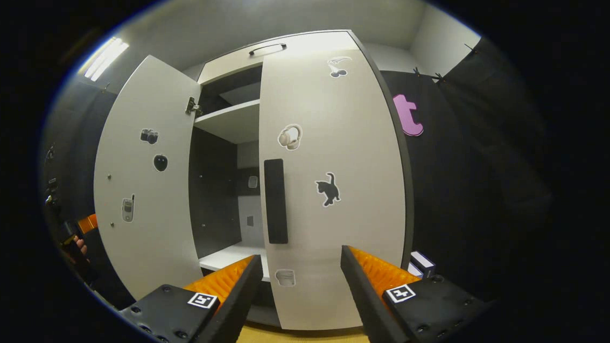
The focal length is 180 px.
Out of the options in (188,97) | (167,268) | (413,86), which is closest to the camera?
(167,268)

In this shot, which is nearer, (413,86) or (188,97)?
(188,97)

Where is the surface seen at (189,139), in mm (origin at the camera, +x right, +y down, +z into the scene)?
(-311, -103, 384)

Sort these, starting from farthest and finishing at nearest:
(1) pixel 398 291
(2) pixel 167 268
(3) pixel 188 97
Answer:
1. (3) pixel 188 97
2. (2) pixel 167 268
3. (1) pixel 398 291

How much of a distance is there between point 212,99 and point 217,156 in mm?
229

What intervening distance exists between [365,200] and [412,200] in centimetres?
8.6

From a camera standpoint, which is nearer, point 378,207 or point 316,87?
point 378,207

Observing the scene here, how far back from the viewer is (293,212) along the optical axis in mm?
278

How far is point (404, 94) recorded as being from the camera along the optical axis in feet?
2.512

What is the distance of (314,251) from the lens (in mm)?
260

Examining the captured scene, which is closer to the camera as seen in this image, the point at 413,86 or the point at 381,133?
the point at 381,133

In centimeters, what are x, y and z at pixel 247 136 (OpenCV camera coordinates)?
(-20.5, -14.5, 58.3)

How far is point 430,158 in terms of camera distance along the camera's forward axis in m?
0.690

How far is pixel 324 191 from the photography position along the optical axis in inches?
10.83

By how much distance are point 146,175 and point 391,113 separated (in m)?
0.507

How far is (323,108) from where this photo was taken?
30.2 cm

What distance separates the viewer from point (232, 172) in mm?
607

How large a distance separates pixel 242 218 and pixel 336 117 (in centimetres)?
54.5

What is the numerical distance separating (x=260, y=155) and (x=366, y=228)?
23.4cm

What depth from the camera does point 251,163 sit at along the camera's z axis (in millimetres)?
640

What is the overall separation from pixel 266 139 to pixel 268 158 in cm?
4.2

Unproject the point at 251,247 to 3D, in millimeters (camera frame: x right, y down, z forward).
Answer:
(-186, 301, 528)

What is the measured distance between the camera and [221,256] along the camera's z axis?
0.421 m
